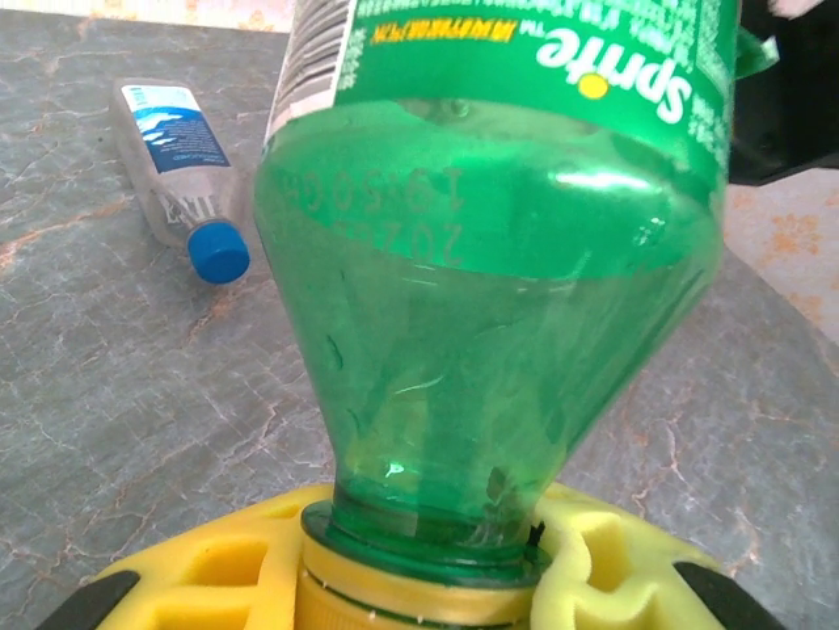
After rotating the image a quarter turn to the right, would the green bottle seen at column 490, row 177 sit below or above the blue cap seen at column 219, row 256?
(A) above (B) below
Answer: (B)
In the camera image, which way does the gripper travel when it goes straight from the blue cap seen at column 219, row 256 over to the green bottle seen at column 490, row 177: right or left?
(A) right (B) left
Answer: (A)
